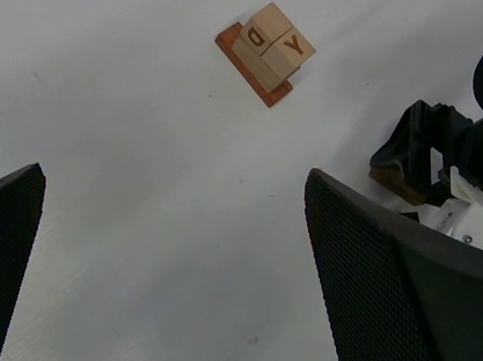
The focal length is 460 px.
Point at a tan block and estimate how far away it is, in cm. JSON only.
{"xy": [269, 23], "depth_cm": 39.9}
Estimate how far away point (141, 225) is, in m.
0.391
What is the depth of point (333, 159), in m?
0.459
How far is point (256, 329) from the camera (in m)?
0.388
